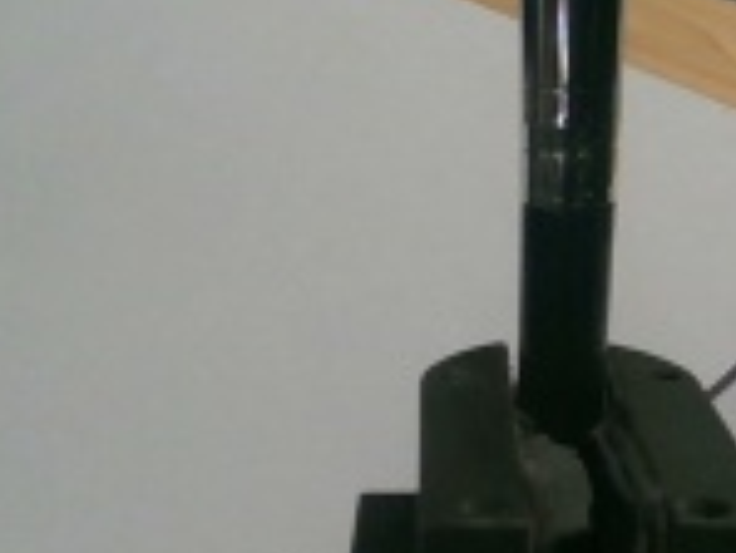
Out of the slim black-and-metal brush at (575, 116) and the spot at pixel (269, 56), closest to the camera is the slim black-and-metal brush at (575, 116).
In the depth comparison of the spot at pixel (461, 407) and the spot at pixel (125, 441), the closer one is the spot at pixel (461, 407).
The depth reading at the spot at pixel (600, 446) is 9.1cm.
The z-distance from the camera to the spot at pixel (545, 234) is 9.3cm.
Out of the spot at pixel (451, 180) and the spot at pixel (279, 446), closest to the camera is the spot at pixel (279, 446).
